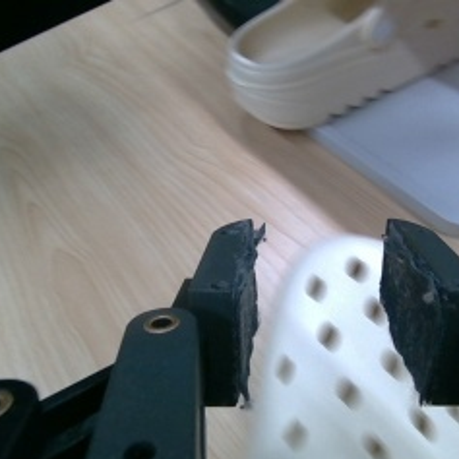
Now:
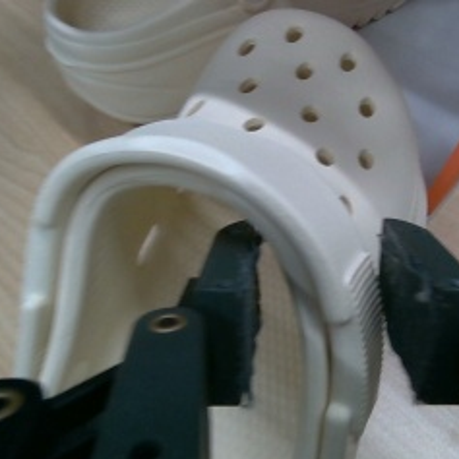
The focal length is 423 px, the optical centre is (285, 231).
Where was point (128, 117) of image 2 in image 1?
[276, 123]
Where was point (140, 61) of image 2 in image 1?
[293, 83]
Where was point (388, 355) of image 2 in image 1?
out of view
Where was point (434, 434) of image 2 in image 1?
out of view
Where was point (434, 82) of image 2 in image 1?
out of view
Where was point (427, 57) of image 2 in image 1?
out of view
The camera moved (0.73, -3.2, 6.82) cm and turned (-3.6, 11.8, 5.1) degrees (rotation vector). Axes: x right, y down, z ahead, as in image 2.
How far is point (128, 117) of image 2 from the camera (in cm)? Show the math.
Match in image 1: (276, 123)
Lens distortion: small
With the camera's turn undone = (276, 123) rotated by (3.6, -11.8, -5.1) degrees = (175, 96)
Shift in x = 175 - 128 = 47 px
Pixels from centre = 175 - 285 = -110 px
Depth = (focal length * move right - pixels from centre * move ahead) / shift = (423 * 0.73 - (-110) * 6.82) / 47 = (308.79 - (-750.2)) / 47 = 1058.99 / 47 = 22.5 cm
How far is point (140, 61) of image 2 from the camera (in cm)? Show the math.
Match in image 1: (293, 83)
Lens distortion: small
With the camera's turn undone = (293, 83) rotated by (3.6, -11.8, -5.1) degrees = (189, 53)
Shift in x = 189 - 140 = 49 px
Pixels from centre = 189 - 285 = -96 px
Depth = (focal length * move right - pixels from centre * move ahead) / shift = (423 * 0.73 - (-96) * 6.82) / 49 = (308.79 - (-654.72)) / 49 = 963.51 / 49 = 19.7 cm
